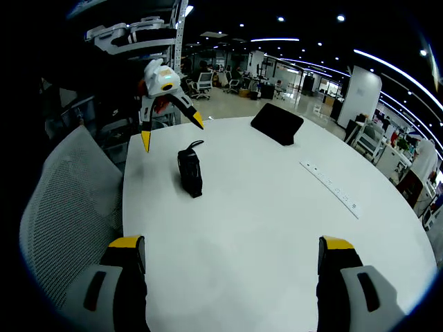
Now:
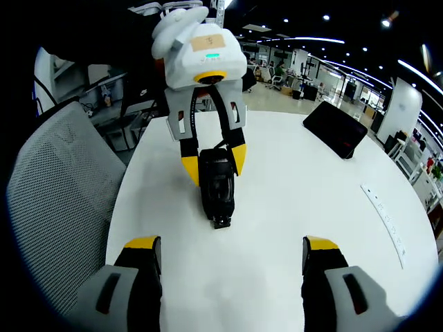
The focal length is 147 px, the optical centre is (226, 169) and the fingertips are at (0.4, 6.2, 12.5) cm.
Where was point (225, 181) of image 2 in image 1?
[194, 165]
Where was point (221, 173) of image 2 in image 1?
[192, 161]
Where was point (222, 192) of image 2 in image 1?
[193, 171]
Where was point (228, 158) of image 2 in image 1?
[194, 153]
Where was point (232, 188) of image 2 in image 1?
[199, 169]
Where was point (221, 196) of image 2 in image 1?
[193, 173]
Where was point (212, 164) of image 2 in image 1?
[186, 158]
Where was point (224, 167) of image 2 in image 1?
[193, 158]
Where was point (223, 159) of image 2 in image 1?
[192, 153]
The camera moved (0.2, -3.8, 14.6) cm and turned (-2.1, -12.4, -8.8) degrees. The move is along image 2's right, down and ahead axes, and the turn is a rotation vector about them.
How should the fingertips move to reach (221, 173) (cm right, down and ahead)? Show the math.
In image 1: (192, 161)
Lens distortion: too large to triangulate
Estimated depth ≈ 18.0 cm
Right of the camera = (x - centre x) · depth / focal length = (221 - 226) · 18.0 / 147 = -0.6 cm
Down from the camera = (y - centre y) · depth / focal length = (173 - 169) · 18.0 / 147 = 0.5 cm
Offset = (right, down, depth) - fingertips = (-0.6, 0.5, 18.0) - (0.4, 6.2, 12.5) = (-1.0, -5.7, 5.5) cm
Between the fingers? no
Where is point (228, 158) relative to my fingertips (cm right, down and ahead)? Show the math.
In image 1: (194, 153)
Lens distortion: too large to triangulate
Estimated depth ≈ 19.1 cm
Right of the camera = (x - centre x) · depth / focal length = (228 - 226) · 19.1 / 147 = 0.3 cm
Down from the camera = (y - centre y) · depth / focal length = (158 - 169) · 19.1 / 147 = -1.4 cm
Offset = (right, down, depth) - fingertips = (0.3, -1.4, 19.1) - (0.4, 6.2, 12.5) = (-0.1, -7.6, 6.6) cm
Between the fingers? no
